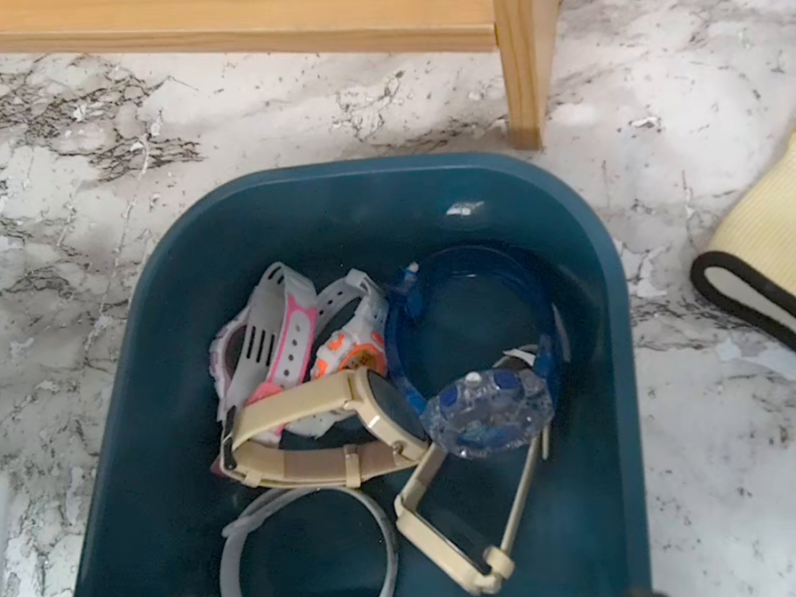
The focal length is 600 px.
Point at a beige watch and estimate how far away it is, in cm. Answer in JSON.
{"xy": [355, 389], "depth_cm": 20.8}
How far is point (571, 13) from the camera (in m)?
0.28
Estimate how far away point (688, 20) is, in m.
0.26
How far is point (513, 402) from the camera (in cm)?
18.5
